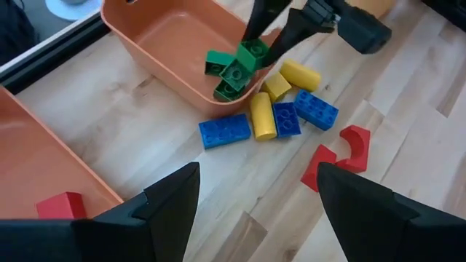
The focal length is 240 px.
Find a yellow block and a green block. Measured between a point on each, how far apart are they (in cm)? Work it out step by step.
Yellow block: at (261, 105), depth ≈ 31.9 cm
Green block: at (219, 59), depth ≈ 32.6 cm
Offset in the image plane ≈ 8.6 cm
Depth offset = 32.6 − 31.9 = 0.7 cm
Straight-line distance = √(offset in the image plane² + depth offset²) = √(8.6² + 0.7²) = 8.6 cm
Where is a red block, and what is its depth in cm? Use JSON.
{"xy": [63, 207], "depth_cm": 24.2}
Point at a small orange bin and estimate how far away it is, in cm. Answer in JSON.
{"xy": [169, 31], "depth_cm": 36.4}
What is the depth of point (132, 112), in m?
0.318
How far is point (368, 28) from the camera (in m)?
0.182
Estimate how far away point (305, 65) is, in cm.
38.6
